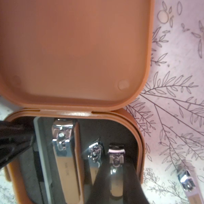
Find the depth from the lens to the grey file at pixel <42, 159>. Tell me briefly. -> The depth of the grey file at pixel <42, 159> is 10.0cm.
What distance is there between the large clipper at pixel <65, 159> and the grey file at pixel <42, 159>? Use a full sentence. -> Measured point to point, the large clipper at pixel <65, 159> and the grey file at pixel <42, 159> are 2.2cm apart.
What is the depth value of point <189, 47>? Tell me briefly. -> In this image, the depth of point <189, 47> is roughly 7.3cm.
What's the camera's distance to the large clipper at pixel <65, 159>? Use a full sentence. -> Relative to the camera, the large clipper at pixel <65, 159> sits at a depth of 9.2cm.
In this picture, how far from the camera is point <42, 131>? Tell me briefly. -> Point <42, 131> has a depth from the camera of 9.5cm.
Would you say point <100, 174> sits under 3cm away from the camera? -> nope
